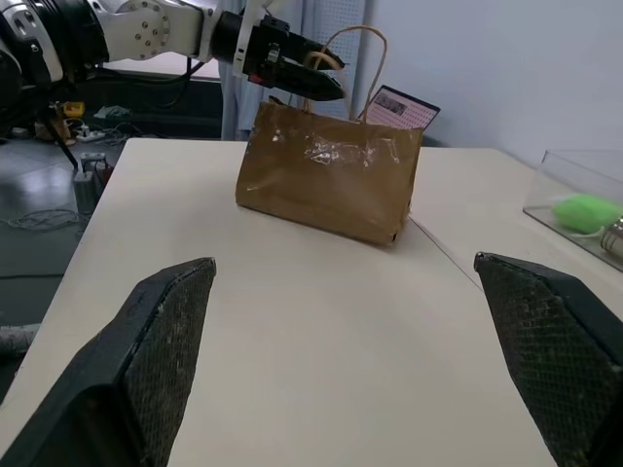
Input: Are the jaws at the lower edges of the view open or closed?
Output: The jaws are open, with a wide gap between them.
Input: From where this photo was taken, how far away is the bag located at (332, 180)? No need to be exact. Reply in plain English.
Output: The picture puts the bag located at (332, 180) at a depth of 43 centimeters.
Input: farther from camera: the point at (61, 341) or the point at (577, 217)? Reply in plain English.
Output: From the camera's viewpoint, the farther of the point at (61, 341) and the point at (577, 217) is the point at (577, 217).
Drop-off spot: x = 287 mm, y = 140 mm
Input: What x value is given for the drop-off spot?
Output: The x value for the drop-off spot is 287 mm.
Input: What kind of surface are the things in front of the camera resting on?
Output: They are resting on a pale, smooth tabletop.
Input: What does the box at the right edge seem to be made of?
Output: Clear plastic
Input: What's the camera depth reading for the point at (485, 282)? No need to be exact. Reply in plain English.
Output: Along the camera's viewing axis, the point at (485, 282) is 10 centimeters out.
